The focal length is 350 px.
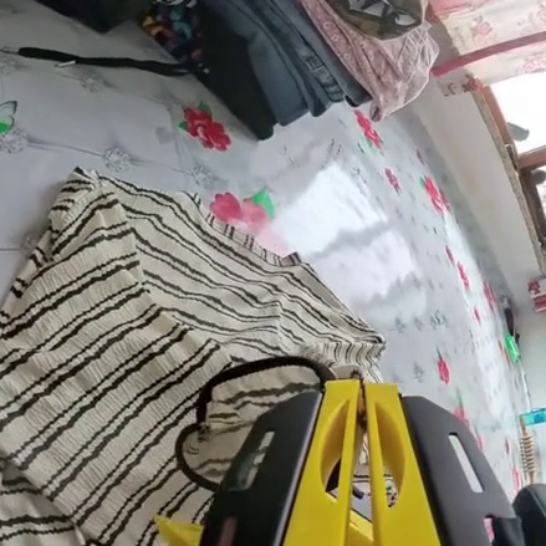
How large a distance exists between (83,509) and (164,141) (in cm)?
44.2

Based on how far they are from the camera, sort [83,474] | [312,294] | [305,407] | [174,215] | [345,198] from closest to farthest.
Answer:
[305,407] < [83,474] < [174,215] < [312,294] < [345,198]

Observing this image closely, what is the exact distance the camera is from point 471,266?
162.3 cm

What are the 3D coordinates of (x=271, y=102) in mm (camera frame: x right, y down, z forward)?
(-16, -291, 591)

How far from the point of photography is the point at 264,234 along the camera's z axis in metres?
0.555

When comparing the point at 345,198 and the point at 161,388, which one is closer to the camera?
the point at 161,388

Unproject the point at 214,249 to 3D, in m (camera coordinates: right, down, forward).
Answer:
(-0.076, -0.032, 0.468)

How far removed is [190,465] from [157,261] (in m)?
0.216

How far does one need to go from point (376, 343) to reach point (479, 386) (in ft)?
2.590

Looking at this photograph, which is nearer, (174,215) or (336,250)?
(174,215)

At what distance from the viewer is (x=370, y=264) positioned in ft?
2.553

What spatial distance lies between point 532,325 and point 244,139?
2353 mm

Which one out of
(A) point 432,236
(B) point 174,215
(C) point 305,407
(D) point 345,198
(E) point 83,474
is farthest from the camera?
(A) point 432,236

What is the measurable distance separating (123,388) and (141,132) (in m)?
0.336

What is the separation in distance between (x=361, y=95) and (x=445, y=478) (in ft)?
2.115

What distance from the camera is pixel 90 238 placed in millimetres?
310

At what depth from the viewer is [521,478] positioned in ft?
3.852

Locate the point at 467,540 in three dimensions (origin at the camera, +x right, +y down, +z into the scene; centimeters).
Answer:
(3.7, 5.3, 4.8)

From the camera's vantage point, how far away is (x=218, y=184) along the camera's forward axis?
1.735 ft

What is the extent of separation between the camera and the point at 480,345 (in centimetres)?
127.5

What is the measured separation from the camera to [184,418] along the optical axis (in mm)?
310

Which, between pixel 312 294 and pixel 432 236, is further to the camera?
pixel 432 236

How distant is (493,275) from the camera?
6.701 feet
